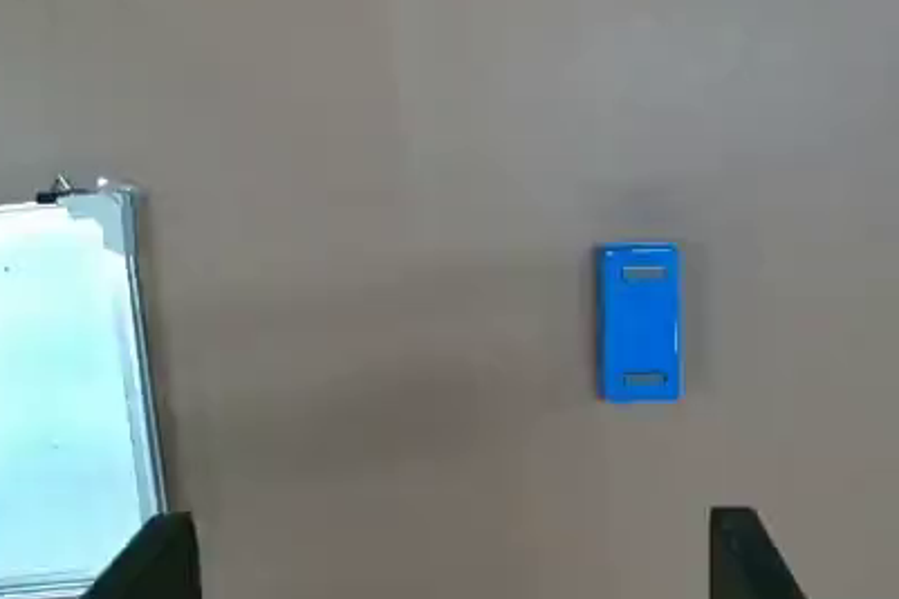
Find the left/right offset of the blue eraser at (x=637, y=274) relative to the tips of the gripper. Give it in metres. Reply in plain English.
=> The lateral offset of the blue eraser at (x=637, y=274) from the gripper fingertips is 0.094 m to the right.
how far till the fingertips are even with the blue eraser at (x=637, y=274)
Give it in metres. Reply in plain English.
=> Looking down the gripper's axis, the fingertips are behind the blue eraser at (x=637, y=274) by 0.432 m.
